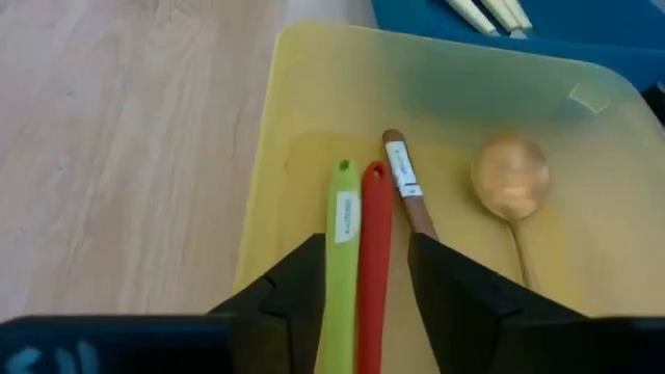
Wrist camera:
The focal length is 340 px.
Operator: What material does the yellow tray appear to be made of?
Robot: The yellow tray appears to be made of translucent plastic.
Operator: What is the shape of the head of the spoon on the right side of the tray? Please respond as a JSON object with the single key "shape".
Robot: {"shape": "round"}
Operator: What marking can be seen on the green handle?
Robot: The green handle bears a white label with dark printing on it.
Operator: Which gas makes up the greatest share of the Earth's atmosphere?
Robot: Nitrogen
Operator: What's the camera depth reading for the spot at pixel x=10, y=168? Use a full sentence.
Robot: From the viewpoint of this photo, the spot at pixel x=10, y=168 is 16.7 cm away.
